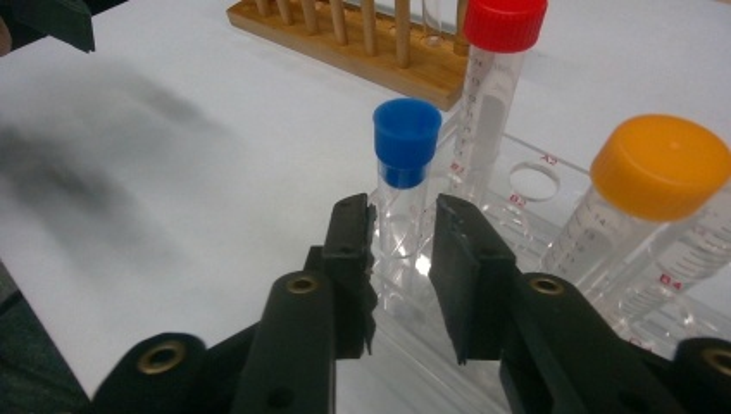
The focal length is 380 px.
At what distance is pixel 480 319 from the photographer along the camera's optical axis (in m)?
0.08

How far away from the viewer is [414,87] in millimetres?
265

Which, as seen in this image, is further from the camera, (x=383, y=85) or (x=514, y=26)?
(x=383, y=85)

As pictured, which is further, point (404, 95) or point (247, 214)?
point (404, 95)

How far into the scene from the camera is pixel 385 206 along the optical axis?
0.09 metres

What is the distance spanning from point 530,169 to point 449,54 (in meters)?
0.17

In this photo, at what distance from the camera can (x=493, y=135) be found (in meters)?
0.13

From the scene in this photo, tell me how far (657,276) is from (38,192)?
33.8cm

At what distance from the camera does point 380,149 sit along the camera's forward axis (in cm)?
7.7

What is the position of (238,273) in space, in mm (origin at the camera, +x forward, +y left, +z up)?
(201, 68, -36)

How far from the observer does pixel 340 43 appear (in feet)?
0.97

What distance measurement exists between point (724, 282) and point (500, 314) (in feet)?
0.58

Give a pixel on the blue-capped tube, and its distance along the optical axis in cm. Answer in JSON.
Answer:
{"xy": [404, 144], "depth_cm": 7.2}

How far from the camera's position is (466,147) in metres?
0.14

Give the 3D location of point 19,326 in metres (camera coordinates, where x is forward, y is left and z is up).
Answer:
(0.257, 0.238, -0.083)

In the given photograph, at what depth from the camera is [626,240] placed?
0.282ft

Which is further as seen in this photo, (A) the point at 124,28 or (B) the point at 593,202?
(A) the point at 124,28

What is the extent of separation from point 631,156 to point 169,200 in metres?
0.24
